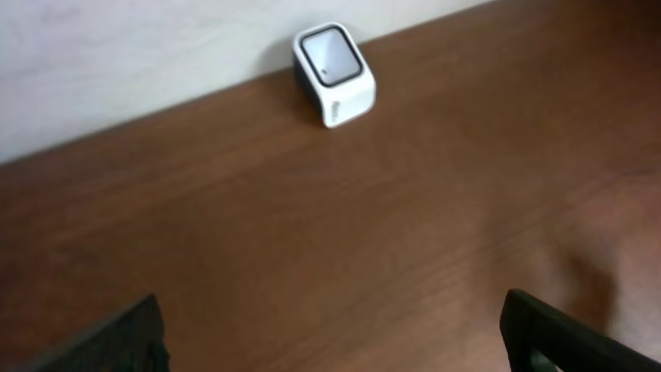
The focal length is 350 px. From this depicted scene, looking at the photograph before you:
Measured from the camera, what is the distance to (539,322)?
7.8cm

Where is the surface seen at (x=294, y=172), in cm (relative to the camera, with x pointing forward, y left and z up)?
(49.6, 5.1, 1.9)

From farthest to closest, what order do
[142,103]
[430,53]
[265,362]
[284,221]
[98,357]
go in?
[430,53] → [142,103] → [284,221] → [265,362] → [98,357]

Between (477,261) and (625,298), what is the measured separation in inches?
7.79

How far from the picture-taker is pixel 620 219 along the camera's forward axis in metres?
0.49

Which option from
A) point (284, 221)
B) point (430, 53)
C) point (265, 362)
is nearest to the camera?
point (265, 362)

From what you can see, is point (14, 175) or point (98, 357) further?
point (14, 175)

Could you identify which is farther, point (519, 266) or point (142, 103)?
point (142, 103)

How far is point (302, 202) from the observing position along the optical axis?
47.6 cm

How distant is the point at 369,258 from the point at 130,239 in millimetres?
307

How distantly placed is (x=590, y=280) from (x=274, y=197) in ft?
1.44

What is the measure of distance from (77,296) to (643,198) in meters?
0.79

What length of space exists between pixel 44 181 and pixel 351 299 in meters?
0.44

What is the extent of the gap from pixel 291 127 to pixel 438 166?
9.02 inches

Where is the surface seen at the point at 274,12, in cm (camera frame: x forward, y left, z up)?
(48.5, 7.8, 24.4)

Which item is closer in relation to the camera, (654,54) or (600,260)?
(600,260)

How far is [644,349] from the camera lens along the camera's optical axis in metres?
0.42

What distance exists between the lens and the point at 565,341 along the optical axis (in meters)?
0.07

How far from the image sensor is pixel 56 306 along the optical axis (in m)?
0.40

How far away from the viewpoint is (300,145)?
0.52 meters

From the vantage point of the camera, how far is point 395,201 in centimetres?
48.4

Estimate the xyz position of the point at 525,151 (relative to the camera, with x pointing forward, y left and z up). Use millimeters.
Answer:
(536, -306, 54)

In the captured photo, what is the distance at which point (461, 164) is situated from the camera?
519 millimetres
